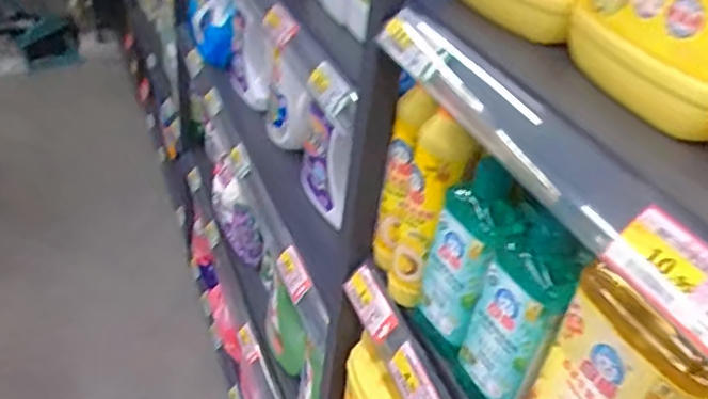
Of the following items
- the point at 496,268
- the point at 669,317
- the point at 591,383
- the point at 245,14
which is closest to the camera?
the point at 669,317

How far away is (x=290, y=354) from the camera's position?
1249mm

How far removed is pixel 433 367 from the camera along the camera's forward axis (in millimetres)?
594

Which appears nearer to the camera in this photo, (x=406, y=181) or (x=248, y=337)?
(x=406, y=181)

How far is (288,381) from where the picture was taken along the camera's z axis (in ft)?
4.27

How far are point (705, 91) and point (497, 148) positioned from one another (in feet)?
0.45

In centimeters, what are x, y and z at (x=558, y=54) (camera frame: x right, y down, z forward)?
(15.6, -11.0, 48.5)

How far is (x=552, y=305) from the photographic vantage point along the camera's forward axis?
0.48 meters

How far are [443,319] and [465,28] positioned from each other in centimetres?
26.1

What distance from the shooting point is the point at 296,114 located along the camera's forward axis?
1.13 m

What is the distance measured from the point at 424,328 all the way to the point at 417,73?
0.818 ft

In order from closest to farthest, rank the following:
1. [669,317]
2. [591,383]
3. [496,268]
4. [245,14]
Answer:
[669,317] → [591,383] → [496,268] → [245,14]

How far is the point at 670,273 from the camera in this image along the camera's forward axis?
311 millimetres

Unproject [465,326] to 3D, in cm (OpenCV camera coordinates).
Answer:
(10.0, 11.4, 56.8)

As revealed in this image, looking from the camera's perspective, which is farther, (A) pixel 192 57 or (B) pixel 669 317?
(A) pixel 192 57

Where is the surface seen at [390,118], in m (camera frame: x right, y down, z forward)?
(0.037, -0.080, 0.631)

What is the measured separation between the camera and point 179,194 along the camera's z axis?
202.5 cm

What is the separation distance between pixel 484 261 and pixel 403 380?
0.17 m

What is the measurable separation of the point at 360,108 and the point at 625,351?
0.33m

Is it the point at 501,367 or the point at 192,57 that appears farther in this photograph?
the point at 192,57

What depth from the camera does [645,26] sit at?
1.246 ft

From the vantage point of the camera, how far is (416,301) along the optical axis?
647mm

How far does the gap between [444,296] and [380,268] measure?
120 millimetres
